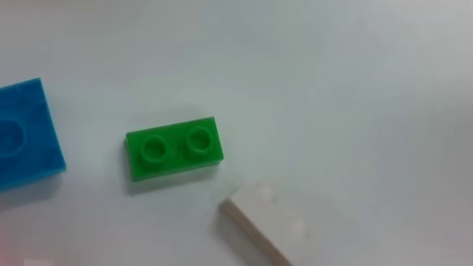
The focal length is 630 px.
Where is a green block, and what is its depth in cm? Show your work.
Position in the image: (174, 149)
Edges: (129, 158), (220, 140)
Apparent size = √((220 - 129)² + (158 - 140)²) = 93 px
Real size ≈ 3.1 cm
Depth = focal length · real size / apparent size = 630 · 3.1 / 93 = 21.0 cm
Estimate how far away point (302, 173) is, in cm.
22.7
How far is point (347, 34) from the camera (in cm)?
24.3
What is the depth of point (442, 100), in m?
0.241
